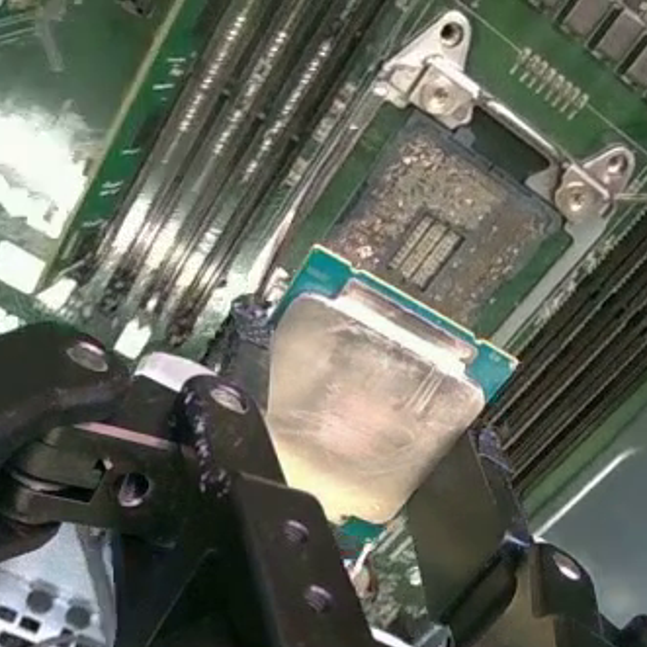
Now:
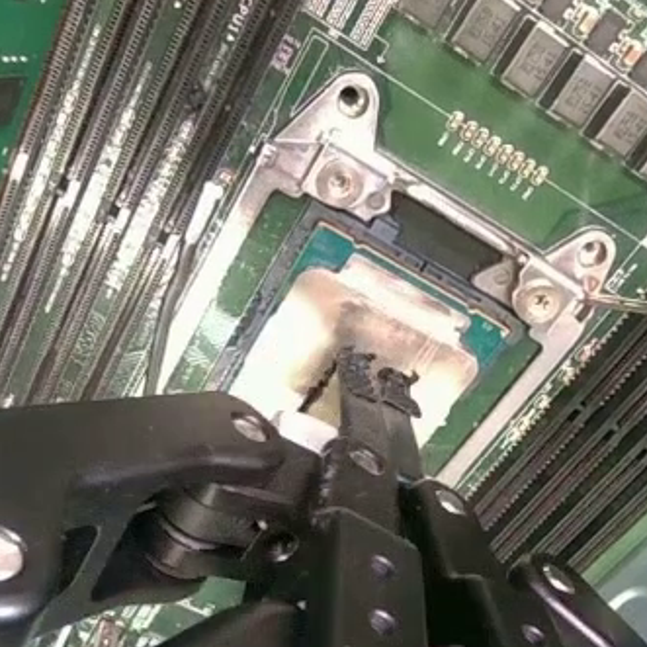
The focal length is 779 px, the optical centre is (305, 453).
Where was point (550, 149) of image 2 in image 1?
[591, 81]
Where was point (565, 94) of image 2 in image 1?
[607, 39]
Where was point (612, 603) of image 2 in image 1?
[615, 460]
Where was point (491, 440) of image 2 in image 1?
[528, 317]
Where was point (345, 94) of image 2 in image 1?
[445, 29]
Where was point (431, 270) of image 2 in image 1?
[496, 171]
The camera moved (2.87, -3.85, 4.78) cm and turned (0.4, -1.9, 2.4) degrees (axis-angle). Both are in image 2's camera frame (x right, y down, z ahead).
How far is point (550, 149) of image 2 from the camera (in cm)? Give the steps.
Same point in image 1: (591, 81)
Lens distortion: small
Corrected for the turn = (591, 81) rotated by (-0.4, 1.9, -2.4) degrees = (604, 71)
Parallax in y = 71 − 149 = -78 px
Pixels from centre = 71 − 453 = -382 px
Depth = (focal length × move down − pixels from centre × move ahead) / parallax = (779 × (-3.85) − (-382) × 4.78) / (-78) = (-2999.15 − (-1825.96)) / (-78) = -1173.19 / (-78) = 15.0 cm
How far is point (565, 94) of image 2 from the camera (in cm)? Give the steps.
Same point in image 1: (607, 39)
Lens distortion: too large to triangulate
Depth by eye ≈ 13.1 cm
